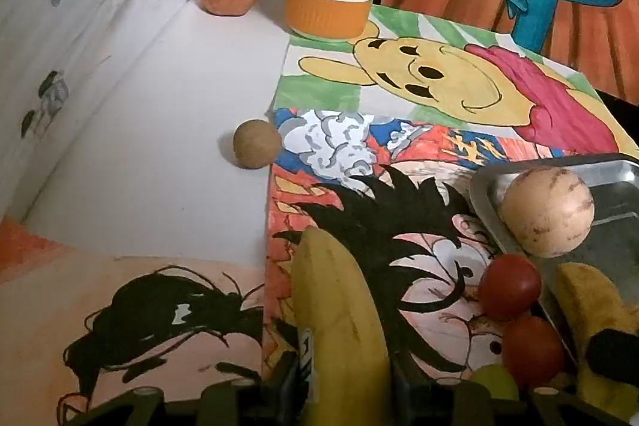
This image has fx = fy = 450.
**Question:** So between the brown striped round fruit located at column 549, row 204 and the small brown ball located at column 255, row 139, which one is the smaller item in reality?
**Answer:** The small brown ball.

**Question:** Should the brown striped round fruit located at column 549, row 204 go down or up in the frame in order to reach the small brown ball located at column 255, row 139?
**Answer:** Up.

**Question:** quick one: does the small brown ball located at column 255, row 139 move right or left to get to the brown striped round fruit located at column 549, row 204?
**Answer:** Right.

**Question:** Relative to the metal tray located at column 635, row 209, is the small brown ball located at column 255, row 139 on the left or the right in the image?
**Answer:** Left.

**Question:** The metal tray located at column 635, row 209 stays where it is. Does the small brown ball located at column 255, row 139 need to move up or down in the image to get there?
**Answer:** Down.

